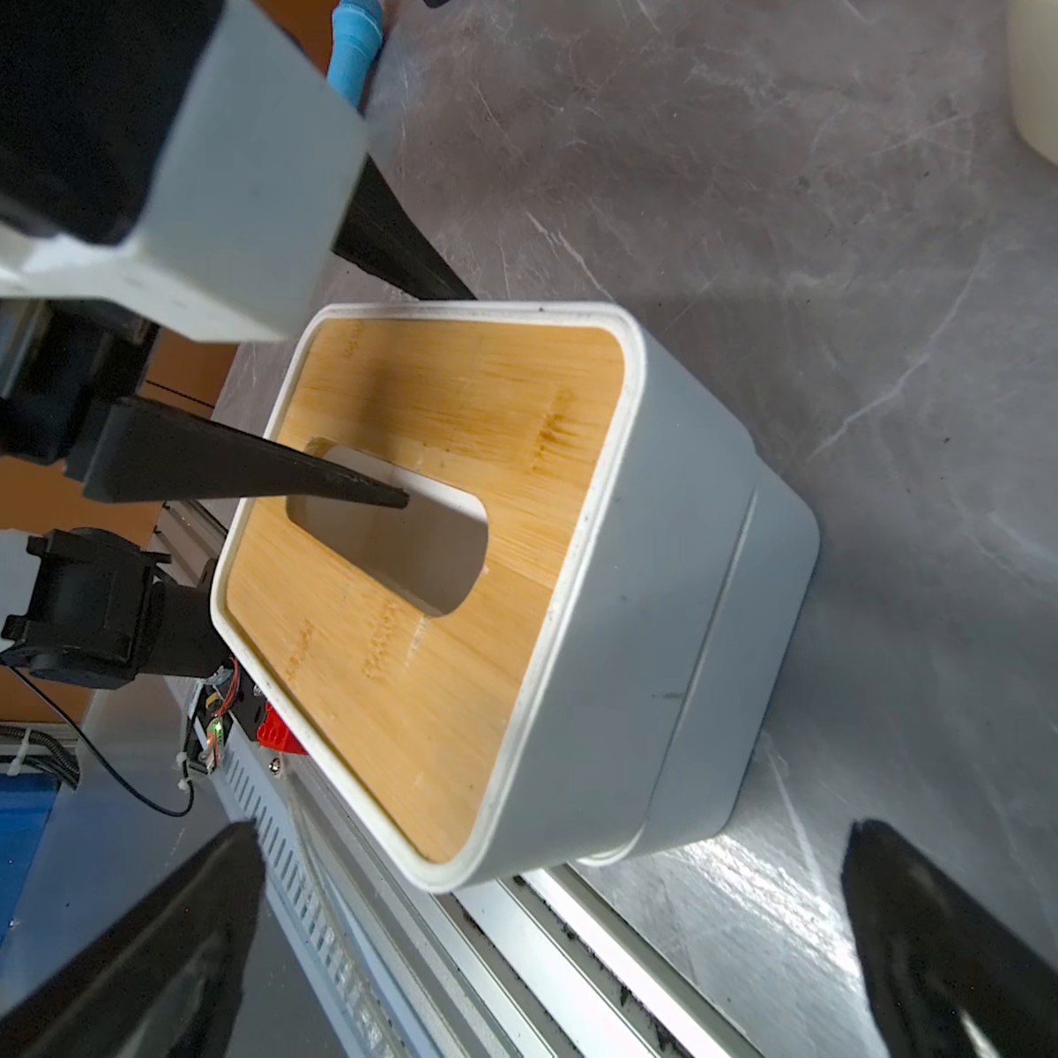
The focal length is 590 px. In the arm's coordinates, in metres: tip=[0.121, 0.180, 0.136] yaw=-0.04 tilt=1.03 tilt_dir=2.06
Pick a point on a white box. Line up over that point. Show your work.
White box: at (733, 642)
Spot straight below the gripper: (821, 811)
Offset right in the picture: about -0.005 m
Offset up in the picture: about 0.045 m
Picture right, in the arm's axes = (cos(yaw), sin(yaw)) = (cos(-0.04), sin(-0.04)) = (0.999, -0.040)
Picture up, in the arm's axes = (-sin(yaw), cos(yaw)) = (0.040, 0.999)
Move = offset right * picture right + offset up * picture up = -0.005 * (0.999, -0.040) + 0.045 * (0.040, 0.999) = (-0.003, 0.045) m
Target = tip + move = (0.121, 0.180) + (-0.003, 0.045) = (0.118, 0.225) m
Length of the move = sqrt((-0.003)^2 + 0.045^2) = 0.045 m
Lined up to begin with (within 0.02 m)? 0.045 >= 0.02, so no
